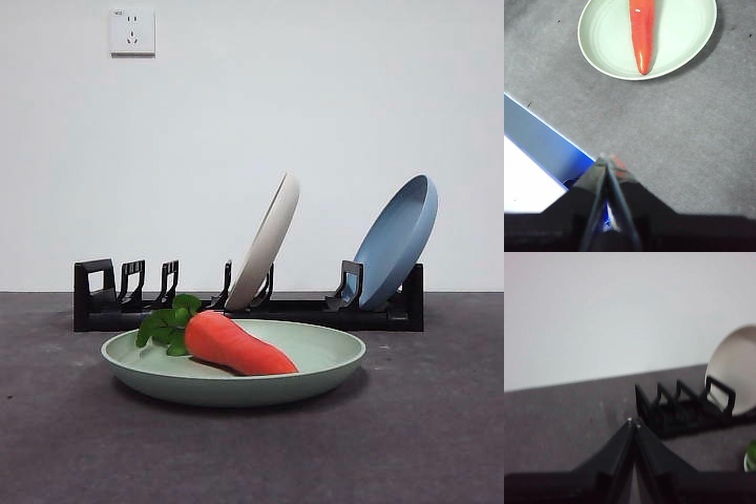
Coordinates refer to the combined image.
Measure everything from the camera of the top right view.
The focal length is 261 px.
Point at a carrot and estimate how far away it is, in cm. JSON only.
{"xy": [643, 22], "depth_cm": 36.5}
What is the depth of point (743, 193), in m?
0.28
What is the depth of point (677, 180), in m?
0.31
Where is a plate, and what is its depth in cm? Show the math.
Position in the image: (684, 20)
Endpoints: (577, 40), (716, 15)
Size in the image = sqrt((716 - 577)^2 + (40 - 15)^2) = 141 px
Actual size ≈ 19.8 cm
Distance = focal length * actual size / size in the image = 261 * 19.8 / 141 = 36.7 cm
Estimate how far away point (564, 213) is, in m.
0.06
